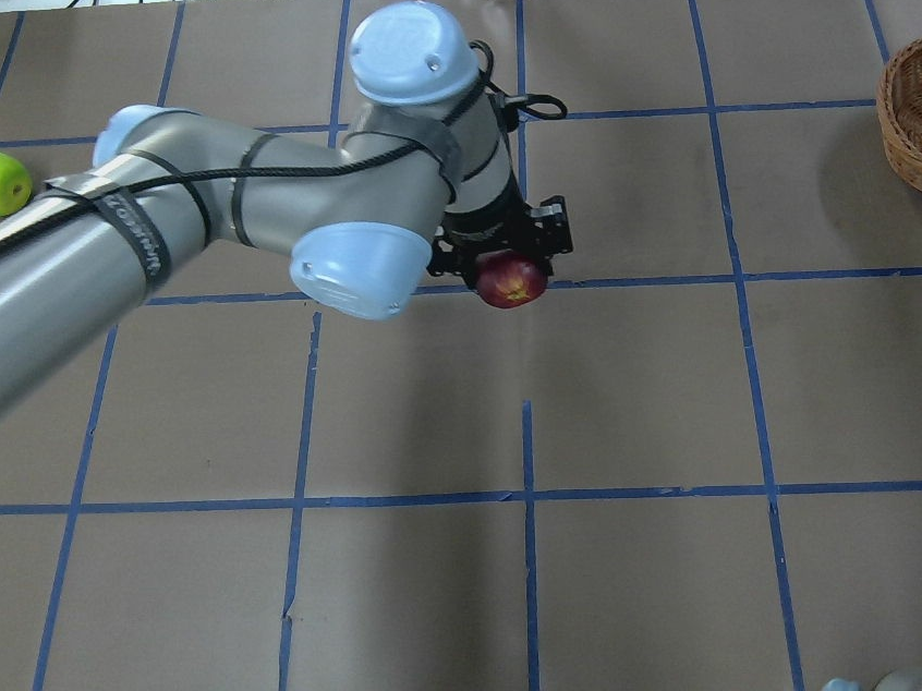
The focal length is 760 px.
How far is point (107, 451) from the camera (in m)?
0.830
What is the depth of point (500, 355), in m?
0.852
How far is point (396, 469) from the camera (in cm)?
80.2
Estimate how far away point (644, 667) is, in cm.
71.5
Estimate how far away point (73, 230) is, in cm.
38.9
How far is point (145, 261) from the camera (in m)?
0.416
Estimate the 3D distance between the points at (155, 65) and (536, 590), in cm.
85.0
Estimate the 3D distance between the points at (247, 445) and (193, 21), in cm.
63.6
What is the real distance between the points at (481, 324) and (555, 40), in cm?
42.6
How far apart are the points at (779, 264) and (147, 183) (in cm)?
68.3
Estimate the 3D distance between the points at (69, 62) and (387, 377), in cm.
67.0
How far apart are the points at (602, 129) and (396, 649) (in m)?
0.643
